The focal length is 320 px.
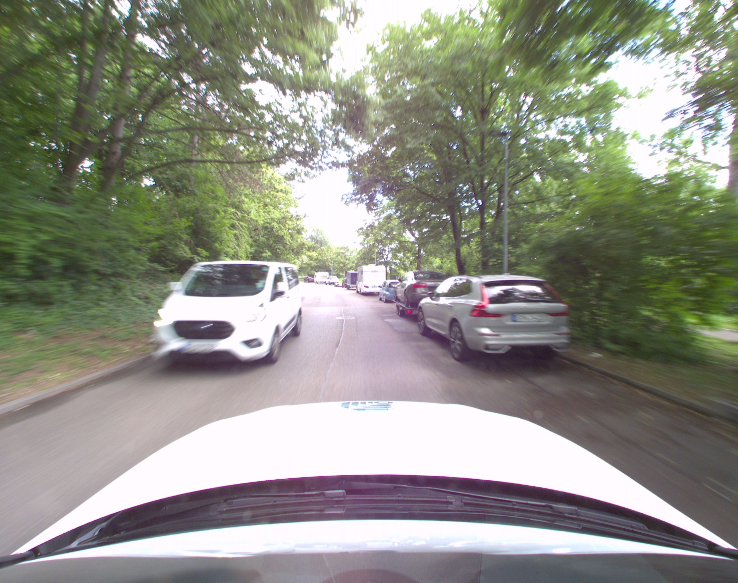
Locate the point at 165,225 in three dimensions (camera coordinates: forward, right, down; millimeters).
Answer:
(12415, -8038, -2589)

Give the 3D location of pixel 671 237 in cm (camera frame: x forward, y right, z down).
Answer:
(611, 568, -101)

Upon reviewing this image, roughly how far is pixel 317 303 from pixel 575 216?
54.2 ft

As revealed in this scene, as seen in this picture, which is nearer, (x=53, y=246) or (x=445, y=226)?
(x=53, y=246)

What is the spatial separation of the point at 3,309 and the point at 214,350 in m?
3.92

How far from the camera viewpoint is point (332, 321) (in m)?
11.9

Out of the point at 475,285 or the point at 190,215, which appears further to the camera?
the point at 190,215

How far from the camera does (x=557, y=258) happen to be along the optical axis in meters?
7.04

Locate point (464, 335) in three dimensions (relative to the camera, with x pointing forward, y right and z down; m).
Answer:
(5.87, 1.72, 0.77)

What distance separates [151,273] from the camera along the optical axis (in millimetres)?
11732

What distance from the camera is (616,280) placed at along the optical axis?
6223 mm

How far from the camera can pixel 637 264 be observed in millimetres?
5833

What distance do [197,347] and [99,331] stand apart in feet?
9.58

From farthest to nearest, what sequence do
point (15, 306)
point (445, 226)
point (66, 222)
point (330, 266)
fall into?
point (330, 266) → point (445, 226) → point (66, 222) → point (15, 306)

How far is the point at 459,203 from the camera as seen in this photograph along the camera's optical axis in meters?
13.1

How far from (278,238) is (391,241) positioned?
556 inches

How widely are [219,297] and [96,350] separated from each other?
2420mm

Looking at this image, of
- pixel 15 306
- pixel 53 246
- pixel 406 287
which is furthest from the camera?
pixel 406 287

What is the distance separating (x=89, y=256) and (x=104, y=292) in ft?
3.34

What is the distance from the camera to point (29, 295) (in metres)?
6.05

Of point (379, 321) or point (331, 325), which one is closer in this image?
point (331, 325)

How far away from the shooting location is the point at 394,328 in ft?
33.8

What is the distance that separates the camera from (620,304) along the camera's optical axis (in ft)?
19.5
